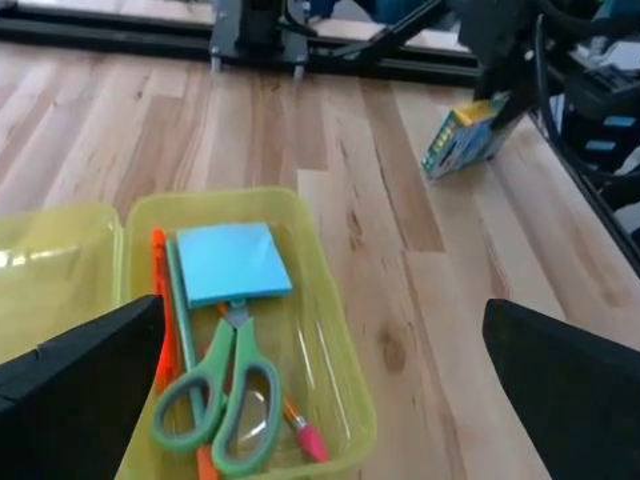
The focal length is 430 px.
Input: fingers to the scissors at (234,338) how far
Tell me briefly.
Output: Looks like 191 mm.
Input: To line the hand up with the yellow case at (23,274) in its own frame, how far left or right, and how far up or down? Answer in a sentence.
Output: You'd move 215 mm left and 76 mm down.
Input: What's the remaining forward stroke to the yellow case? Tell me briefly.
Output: Approximately 197 mm.
